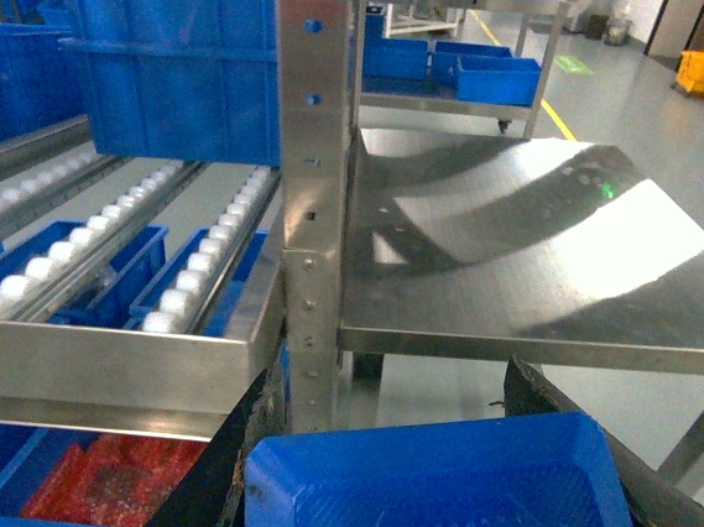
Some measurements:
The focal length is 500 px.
### Need to know the nearer one: point (594, 517) or point (235, 116).
point (594, 517)

### At what distance from the camera does point (692, 457) appear in m?
0.676

### Under 2 metres from the camera, point (77, 145)?
yes

### need distance point (303, 390) to point (77, 145)
[m]
0.648

